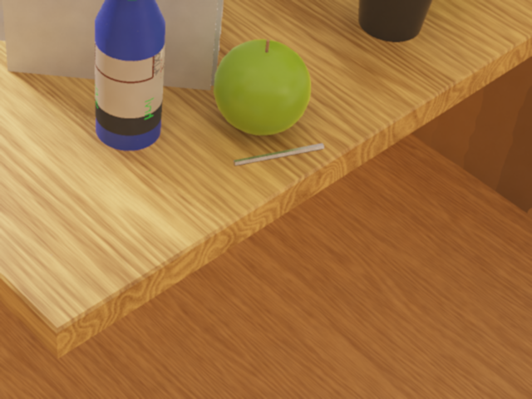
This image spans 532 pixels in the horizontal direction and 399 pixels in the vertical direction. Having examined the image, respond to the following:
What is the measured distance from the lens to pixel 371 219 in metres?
2.019

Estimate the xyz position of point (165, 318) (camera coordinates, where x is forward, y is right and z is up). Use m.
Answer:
(1.817, -0.158, -0.186)

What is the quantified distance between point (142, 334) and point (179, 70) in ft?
3.117

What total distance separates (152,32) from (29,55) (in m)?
0.148

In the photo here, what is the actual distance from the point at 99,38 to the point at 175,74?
4.61 inches

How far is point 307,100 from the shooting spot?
862 mm

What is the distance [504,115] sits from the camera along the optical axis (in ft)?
6.564

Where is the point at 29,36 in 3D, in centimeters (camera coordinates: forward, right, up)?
(88.3, -17.9, 12.3)

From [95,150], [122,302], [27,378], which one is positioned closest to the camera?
[122,302]

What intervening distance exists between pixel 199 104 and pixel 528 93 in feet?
3.777

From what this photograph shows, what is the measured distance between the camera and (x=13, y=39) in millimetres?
885

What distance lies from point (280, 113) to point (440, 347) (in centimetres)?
106.3

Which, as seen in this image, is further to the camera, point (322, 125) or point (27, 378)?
point (27, 378)

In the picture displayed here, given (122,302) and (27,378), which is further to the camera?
(27,378)

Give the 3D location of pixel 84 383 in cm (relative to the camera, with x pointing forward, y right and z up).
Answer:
(171.6, -26.8, -27.1)

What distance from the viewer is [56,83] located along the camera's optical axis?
2.959 ft

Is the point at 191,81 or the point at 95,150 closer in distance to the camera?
the point at 95,150

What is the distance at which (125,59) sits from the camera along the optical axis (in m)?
0.796

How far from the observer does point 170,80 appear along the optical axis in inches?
35.75

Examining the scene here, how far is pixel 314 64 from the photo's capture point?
3.118ft

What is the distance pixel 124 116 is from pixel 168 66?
0.084 meters

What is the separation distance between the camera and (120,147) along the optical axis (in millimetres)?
853

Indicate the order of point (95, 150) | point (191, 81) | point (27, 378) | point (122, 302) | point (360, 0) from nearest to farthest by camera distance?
point (122, 302) < point (95, 150) < point (191, 81) < point (360, 0) < point (27, 378)
